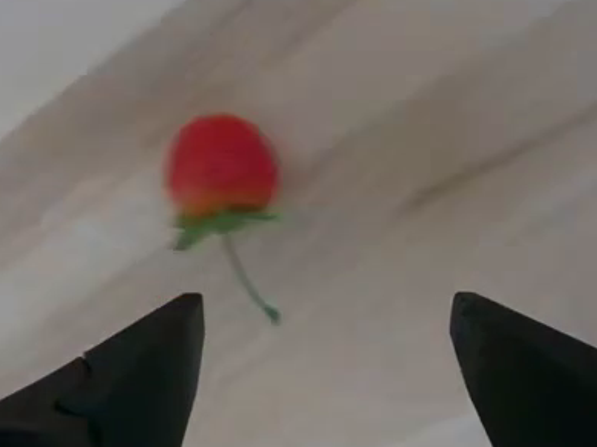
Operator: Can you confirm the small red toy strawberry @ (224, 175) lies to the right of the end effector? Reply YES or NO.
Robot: NO
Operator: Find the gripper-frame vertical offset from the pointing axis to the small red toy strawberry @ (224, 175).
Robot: 2.8 centimetres up
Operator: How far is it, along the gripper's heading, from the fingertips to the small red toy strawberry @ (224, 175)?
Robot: about 1.7 centimetres
